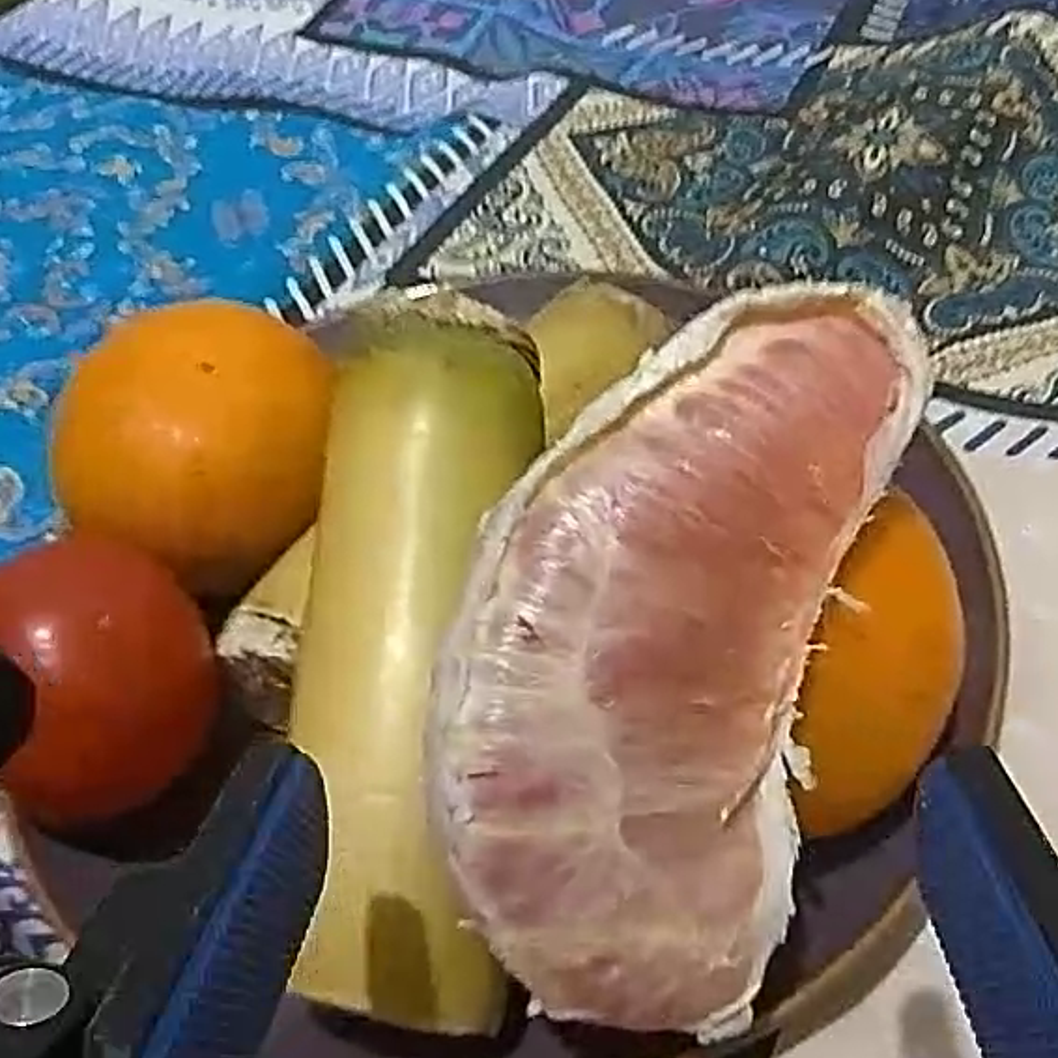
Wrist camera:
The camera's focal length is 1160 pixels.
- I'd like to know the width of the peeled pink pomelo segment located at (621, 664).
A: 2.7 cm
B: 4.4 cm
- B
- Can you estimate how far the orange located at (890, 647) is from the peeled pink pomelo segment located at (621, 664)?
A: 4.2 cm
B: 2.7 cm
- A
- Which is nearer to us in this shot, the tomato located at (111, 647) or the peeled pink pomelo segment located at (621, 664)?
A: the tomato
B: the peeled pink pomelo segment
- B
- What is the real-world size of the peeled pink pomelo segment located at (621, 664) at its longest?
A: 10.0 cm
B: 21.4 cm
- A
